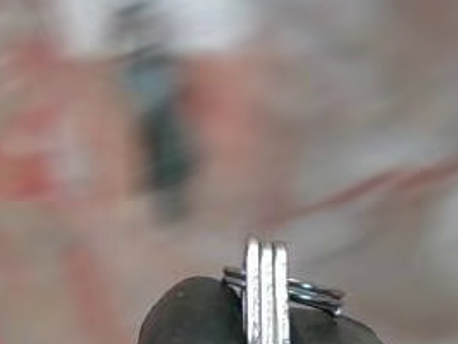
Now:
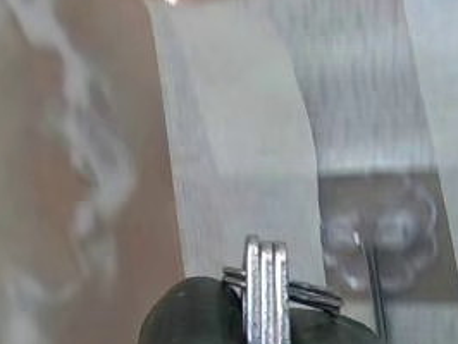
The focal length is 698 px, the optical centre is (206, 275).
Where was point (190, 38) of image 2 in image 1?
out of view
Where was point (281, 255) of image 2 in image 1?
moved
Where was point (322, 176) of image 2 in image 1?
out of view
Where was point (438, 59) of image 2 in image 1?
out of view
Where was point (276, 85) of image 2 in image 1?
out of view
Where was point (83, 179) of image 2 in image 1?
out of view
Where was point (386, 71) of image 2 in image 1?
out of view
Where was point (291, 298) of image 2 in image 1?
on the gripper
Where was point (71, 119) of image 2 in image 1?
out of view
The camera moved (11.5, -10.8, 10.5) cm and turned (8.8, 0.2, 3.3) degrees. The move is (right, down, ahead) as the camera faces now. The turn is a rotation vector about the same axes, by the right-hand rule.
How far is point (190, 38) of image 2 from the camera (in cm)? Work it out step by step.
Same point in image 1: out of view, so can't triangulate
Depth ~ 14.0 cm
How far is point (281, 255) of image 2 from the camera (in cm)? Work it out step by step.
Same point in image 1: it moved, so can't triangulate
Depth ~ 9.8 cm
